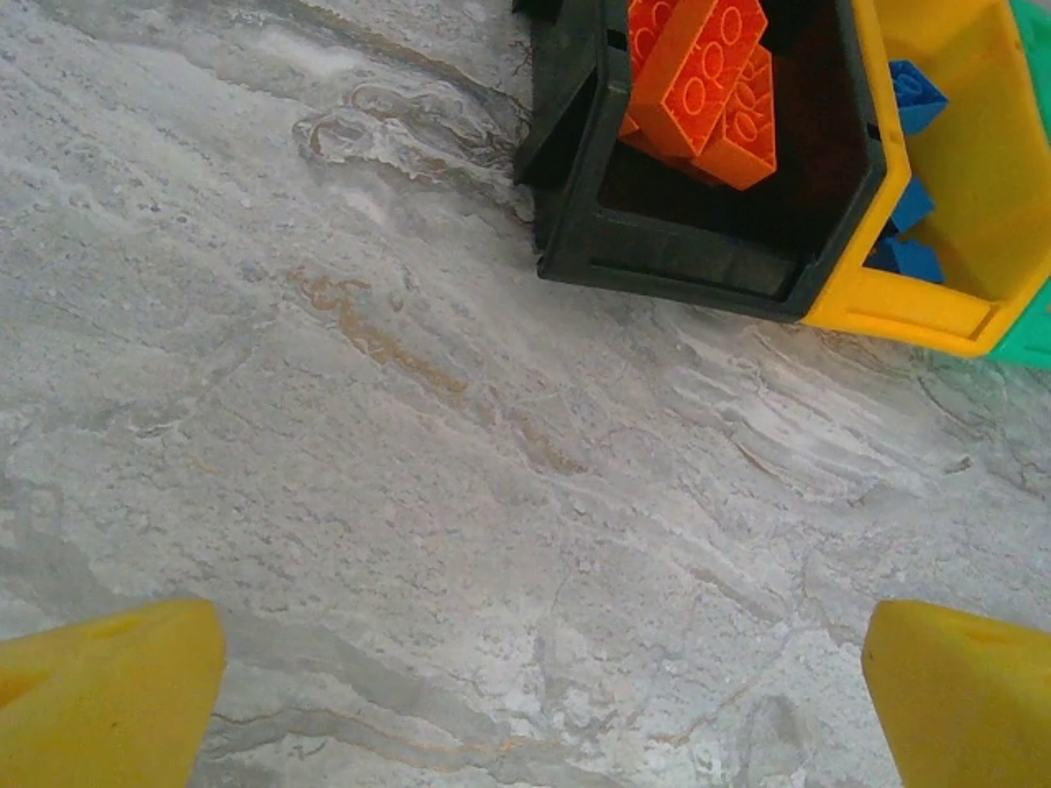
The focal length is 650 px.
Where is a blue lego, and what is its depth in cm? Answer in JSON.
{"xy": [922, 102], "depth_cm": 30.6}
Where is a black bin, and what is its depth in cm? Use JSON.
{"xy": [626, 222], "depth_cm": 22.4}
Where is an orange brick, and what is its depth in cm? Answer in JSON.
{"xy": [702, 50], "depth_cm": 23.9}
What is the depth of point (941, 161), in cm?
33.6
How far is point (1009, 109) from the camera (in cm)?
30.8
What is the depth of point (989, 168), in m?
0.31
